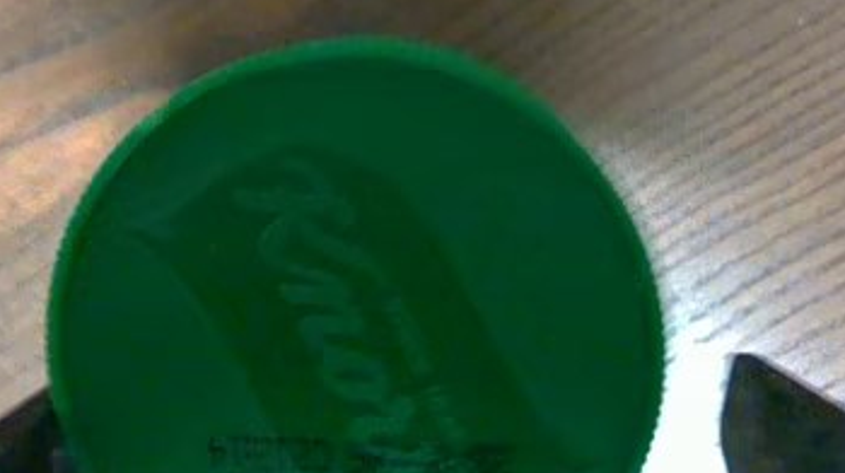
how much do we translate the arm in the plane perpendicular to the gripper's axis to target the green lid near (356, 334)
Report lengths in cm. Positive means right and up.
[-0.3, 2.2]

